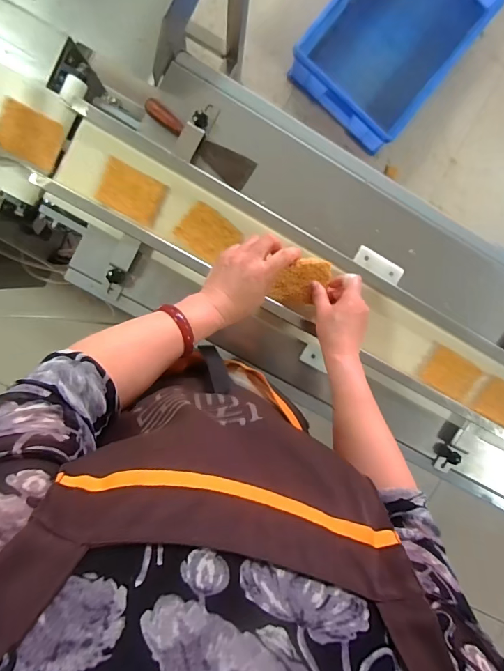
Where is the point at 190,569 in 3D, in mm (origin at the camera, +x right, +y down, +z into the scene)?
(-31, 120, 204)

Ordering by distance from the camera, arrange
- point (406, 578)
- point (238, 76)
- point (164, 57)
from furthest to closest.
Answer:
point (238, 76) → point (164, 57) → point (406, 578)

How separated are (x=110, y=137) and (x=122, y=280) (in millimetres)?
213

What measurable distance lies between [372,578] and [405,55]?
152.3cm

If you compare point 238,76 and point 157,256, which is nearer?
point 157,256

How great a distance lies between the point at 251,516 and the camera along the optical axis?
9.38 inches

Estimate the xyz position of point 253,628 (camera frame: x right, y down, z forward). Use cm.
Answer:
(0.1, 14.3, 19.4)

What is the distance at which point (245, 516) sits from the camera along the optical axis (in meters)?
0.24

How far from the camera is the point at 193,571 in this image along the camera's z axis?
0.20 meters

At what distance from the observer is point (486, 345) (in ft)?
2.22

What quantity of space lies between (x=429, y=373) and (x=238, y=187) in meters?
0.44

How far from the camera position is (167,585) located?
195mm

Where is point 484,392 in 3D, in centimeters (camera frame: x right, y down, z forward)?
(40.6, 9.9, 69.0)

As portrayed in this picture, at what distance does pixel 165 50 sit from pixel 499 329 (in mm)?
679

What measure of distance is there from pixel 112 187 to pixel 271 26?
3.584 feet

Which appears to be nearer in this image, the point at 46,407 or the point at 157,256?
the point at 46,407

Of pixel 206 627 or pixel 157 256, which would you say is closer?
pixel 206 627

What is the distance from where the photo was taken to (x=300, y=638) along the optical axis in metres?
0.20

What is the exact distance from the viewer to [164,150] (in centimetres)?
59.0

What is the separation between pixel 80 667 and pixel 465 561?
2.54m

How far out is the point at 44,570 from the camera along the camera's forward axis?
0.18 m

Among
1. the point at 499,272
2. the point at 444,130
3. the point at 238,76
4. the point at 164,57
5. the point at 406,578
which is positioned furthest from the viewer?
the point at 444,130

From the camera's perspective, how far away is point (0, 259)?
812mm
